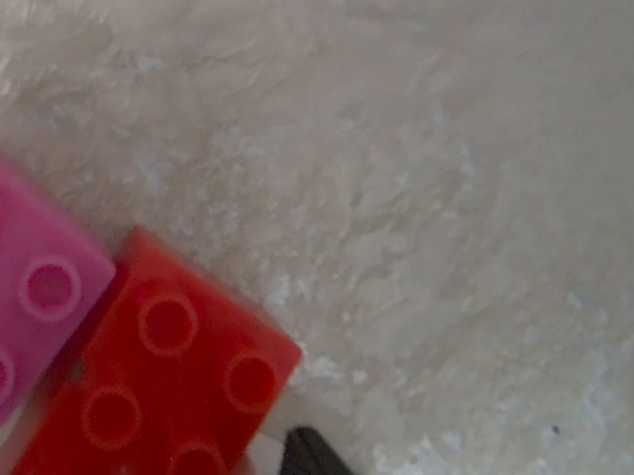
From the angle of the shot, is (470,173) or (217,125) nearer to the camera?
(217,125)

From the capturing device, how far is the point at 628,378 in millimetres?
162

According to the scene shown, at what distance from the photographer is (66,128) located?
0.103 m

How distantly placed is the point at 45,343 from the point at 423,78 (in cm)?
8.8

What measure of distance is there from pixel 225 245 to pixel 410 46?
5.3cm

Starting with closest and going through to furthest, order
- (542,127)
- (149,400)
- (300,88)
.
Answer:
(149,400), (300,88), (542,127)

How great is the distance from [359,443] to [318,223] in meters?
0.044

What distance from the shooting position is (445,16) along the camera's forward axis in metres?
0.130

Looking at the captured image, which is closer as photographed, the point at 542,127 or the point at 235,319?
the point at 235,319

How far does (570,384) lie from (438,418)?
0.030 metres

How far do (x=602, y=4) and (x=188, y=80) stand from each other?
0.087 metres

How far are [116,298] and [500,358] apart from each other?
0.088 m

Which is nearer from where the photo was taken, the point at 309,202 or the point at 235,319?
the point at 235,319

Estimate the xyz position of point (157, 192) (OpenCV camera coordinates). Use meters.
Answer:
(-0.030, -0.008, 0.113)

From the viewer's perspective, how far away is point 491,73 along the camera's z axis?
0.136 m

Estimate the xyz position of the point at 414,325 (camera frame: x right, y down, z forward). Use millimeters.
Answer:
(18, 16, 140)

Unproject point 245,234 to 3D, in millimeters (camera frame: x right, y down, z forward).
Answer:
(-14, -1, 121)

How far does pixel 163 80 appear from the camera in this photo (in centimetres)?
10.9

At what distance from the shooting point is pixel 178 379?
98 millimetres

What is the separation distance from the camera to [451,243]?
0.459 feet

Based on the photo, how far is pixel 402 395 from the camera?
0.142 meters

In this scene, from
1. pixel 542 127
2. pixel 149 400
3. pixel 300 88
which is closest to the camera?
pixel 149 400

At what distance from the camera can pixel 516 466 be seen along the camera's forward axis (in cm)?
15.5
